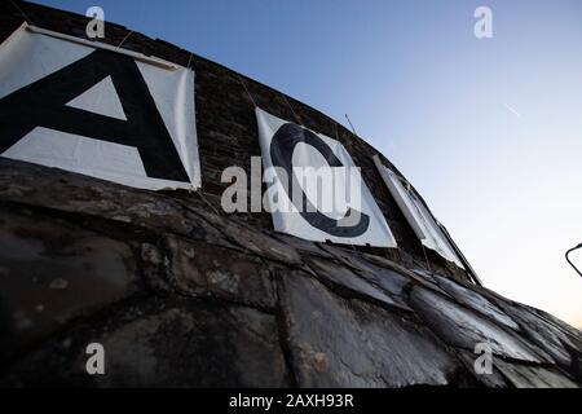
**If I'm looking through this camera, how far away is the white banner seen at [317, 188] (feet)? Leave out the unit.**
13.2

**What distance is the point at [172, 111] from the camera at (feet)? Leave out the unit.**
11.5

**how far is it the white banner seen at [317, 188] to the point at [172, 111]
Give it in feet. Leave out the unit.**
5.3

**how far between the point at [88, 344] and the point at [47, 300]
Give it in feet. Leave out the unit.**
0.7

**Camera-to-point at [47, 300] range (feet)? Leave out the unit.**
4.1

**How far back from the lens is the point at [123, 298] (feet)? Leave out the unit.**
4.4

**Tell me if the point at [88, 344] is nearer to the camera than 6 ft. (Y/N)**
Y

